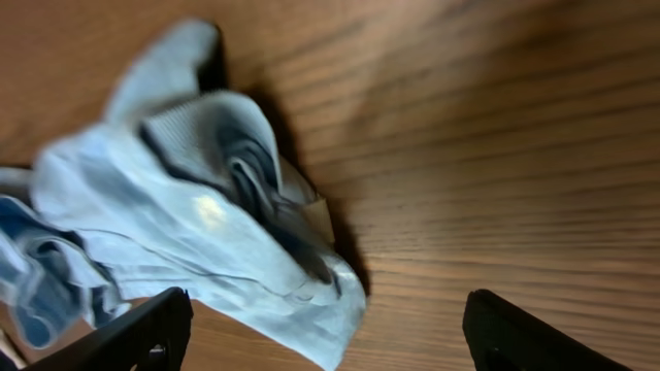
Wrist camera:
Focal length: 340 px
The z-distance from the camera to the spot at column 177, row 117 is 133 mm.
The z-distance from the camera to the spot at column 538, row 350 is 63 mm.
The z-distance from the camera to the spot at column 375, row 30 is 135 mm.
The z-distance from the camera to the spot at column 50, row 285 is 280 mm.
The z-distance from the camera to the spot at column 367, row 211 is 177 mm.
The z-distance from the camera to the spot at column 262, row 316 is 212 mm.
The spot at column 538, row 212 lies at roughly 145 mm from the camera.
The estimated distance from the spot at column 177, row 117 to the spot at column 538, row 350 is 135 mm.
